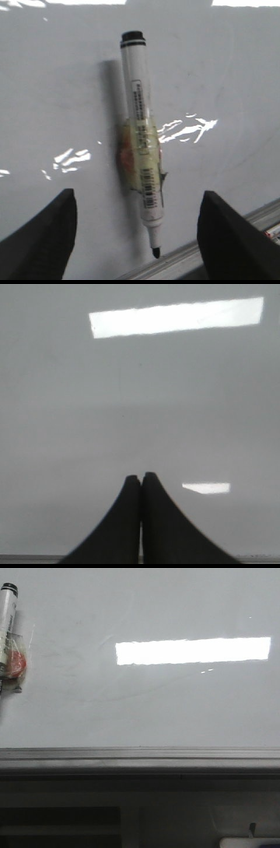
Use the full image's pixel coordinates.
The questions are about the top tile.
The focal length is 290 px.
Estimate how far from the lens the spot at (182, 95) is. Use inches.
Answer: 8.3
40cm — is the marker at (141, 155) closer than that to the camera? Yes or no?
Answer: yes
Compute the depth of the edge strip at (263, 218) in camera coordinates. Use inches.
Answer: 10.0
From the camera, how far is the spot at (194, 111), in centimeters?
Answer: 21.7
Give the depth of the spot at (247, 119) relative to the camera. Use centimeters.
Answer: 24.7
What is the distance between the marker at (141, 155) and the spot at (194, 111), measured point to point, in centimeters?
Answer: 7.3
